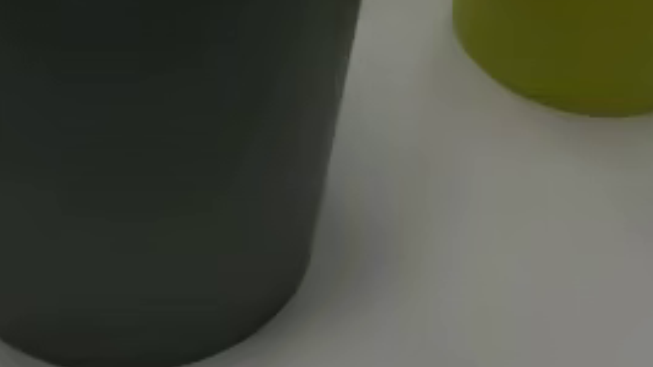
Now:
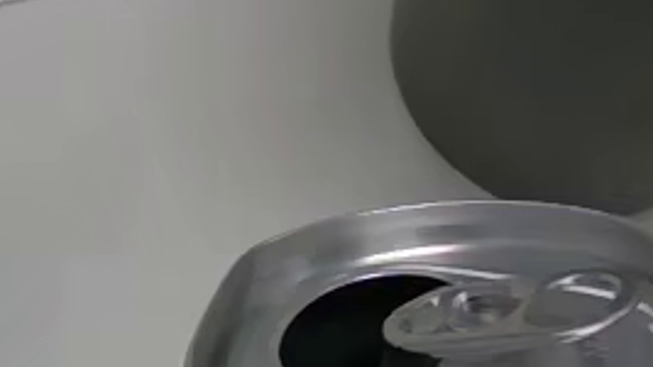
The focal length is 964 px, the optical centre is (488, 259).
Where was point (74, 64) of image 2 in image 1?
out of view
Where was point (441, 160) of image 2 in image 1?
[19, 351]
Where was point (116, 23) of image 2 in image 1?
out of view
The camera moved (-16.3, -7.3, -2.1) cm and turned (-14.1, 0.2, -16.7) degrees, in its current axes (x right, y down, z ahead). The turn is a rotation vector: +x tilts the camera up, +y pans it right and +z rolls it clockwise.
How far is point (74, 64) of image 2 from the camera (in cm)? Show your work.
Same point in image 1: out of view, so can't triangulate
Depth by eye ≈ 36.9 cm
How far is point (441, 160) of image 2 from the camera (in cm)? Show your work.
Same point in image 1: (19, 351)
Lens distortion: small
Corrected for the turn = (19, 351) rotated by (14.1, -0.2, 16.7) degrees = (32, -28)
Shift in x = 32 - 441 = -409 px
Pixels from centre = 32 - 488 = -456 px
Depth = (focal length × move right - pixels from centre × move ahead) / shift = (964 × (-16.3) - (-456) × (-2.1)) / (-409) = (-15713.2 - 957.6) / (-409) = -16670.8 / (-409) = 40.8 cm
